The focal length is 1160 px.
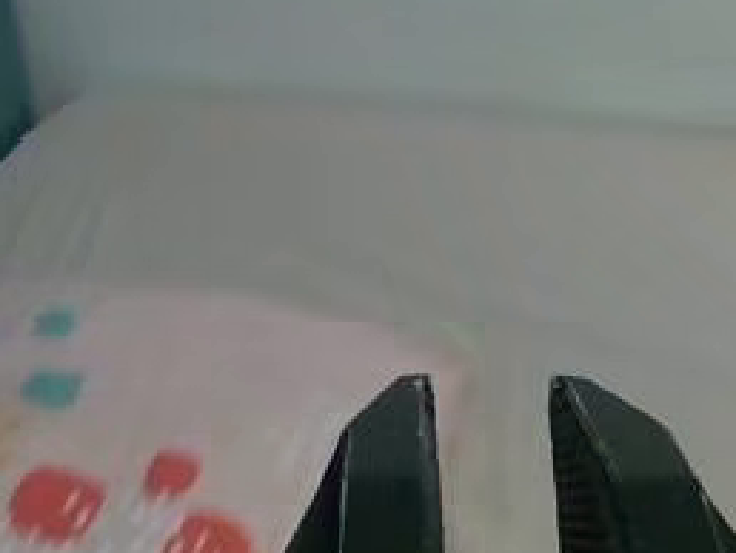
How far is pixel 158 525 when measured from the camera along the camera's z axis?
43.4 cm

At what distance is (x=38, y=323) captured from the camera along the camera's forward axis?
0.527 meters

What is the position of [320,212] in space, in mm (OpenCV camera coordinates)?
(-32, -44, 796)

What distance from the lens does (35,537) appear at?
1.363 ft

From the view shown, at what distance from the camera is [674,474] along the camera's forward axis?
3.46 inches

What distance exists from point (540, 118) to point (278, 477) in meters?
0.490

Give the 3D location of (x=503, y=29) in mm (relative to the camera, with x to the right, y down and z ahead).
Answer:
(101, -183, 854)

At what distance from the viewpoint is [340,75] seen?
0.891 metres

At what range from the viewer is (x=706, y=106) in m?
0.870

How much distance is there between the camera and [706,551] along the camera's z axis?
8.1 centimetres

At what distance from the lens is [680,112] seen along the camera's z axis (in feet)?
2.876

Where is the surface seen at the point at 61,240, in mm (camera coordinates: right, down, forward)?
(-201, -24, 765)

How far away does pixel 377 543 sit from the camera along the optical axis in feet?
0.268
